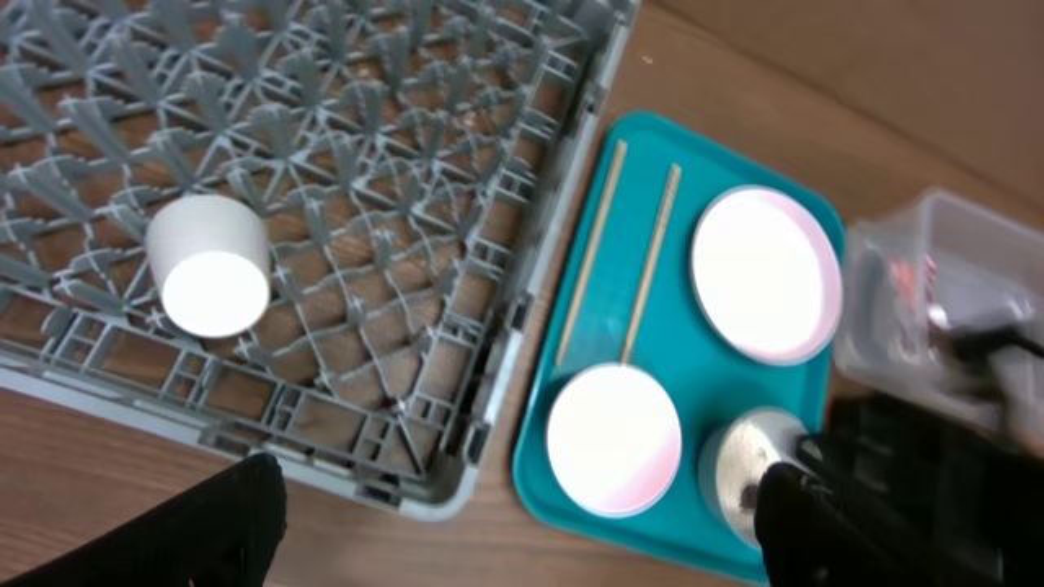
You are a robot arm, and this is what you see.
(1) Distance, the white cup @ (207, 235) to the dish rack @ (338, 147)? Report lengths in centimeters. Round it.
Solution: 13 cm
